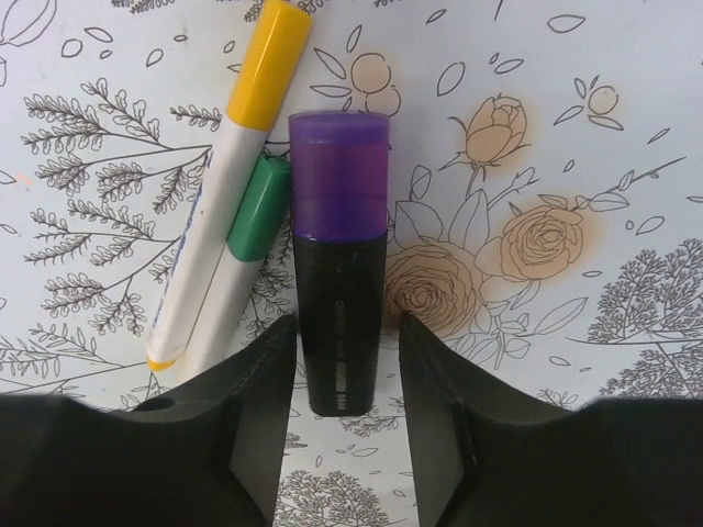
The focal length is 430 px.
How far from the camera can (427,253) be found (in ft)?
0.456

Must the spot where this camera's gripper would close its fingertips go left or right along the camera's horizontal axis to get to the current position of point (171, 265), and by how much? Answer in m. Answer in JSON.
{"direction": "left", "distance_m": 0.058}

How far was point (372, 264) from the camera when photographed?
0.404 feet

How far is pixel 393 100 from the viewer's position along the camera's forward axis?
11.7cm

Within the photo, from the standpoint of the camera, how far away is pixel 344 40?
110mm

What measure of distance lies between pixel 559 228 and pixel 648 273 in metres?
0.037

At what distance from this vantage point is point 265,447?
94mm

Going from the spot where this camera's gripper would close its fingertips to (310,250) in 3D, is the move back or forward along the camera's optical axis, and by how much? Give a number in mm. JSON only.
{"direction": "back", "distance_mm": 30}

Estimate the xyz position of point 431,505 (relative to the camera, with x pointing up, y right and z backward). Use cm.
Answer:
(-5.0, 1.7, -8.9)

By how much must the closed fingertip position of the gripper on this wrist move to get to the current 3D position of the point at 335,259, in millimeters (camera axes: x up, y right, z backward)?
(21, -3, 30)

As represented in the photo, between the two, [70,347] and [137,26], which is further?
[70,347]

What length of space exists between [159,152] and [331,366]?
8.3cm

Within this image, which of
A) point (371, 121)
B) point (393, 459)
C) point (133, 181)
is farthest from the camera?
point (393, 459)

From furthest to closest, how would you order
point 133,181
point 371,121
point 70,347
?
1. point 70,347
2. point 133,181
3. point 371,121

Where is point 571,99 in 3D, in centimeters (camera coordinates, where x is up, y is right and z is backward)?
(4.6, 6.0, -11.7)

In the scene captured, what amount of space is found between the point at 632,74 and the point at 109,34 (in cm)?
13.7

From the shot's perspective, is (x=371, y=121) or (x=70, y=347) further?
(x=70, y=347)

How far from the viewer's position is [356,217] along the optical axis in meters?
0.114

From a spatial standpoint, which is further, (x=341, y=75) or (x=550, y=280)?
(x=550, y=280)

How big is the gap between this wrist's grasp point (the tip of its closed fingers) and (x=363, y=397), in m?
0.027

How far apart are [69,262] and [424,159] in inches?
4.69

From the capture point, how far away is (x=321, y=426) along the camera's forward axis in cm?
17.6

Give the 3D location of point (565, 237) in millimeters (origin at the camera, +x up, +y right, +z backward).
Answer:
(10, 67, -136)

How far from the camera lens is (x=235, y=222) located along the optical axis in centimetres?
12.8

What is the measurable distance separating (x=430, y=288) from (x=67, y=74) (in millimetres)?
122

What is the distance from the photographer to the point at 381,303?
0.445 feet

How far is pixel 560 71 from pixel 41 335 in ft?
0.623
